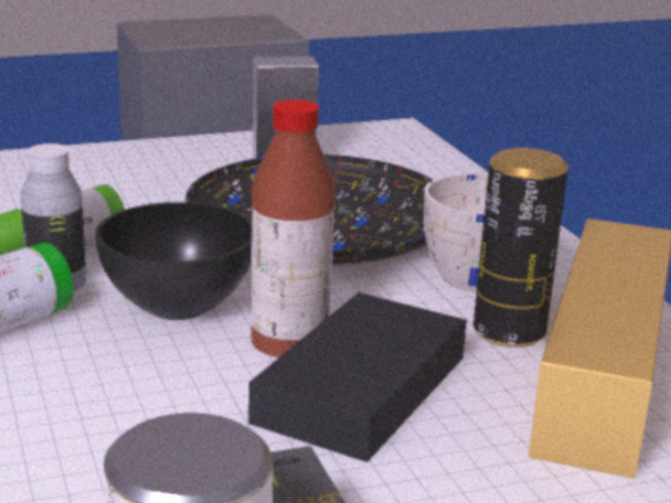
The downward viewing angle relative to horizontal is 23 degrees.
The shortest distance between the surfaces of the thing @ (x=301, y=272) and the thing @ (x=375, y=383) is 0.6 cm.
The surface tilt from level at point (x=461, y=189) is 88 degrees.
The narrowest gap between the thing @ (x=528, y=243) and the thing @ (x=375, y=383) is 3.1 cm.
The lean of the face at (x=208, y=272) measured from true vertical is 6 degrees.
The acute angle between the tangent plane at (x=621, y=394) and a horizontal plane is 90 degrees.
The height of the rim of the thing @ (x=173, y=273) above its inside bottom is 5.3 cm.
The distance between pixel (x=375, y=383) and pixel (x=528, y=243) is 16.0 cm.
